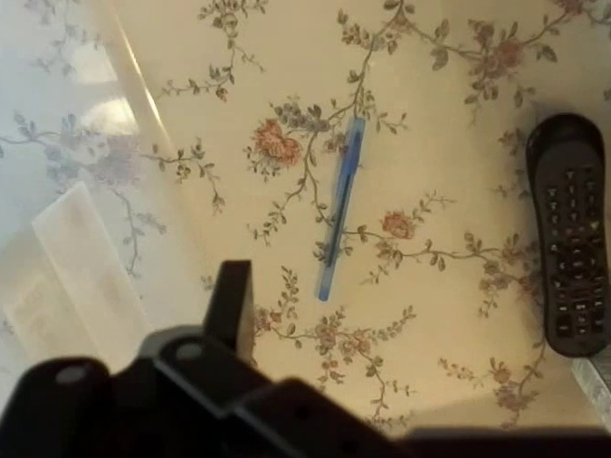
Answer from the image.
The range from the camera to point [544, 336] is 52.1 cm.
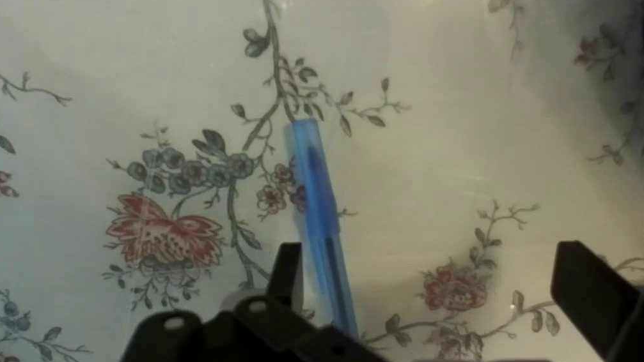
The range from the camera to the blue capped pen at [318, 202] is 16.6 cm.
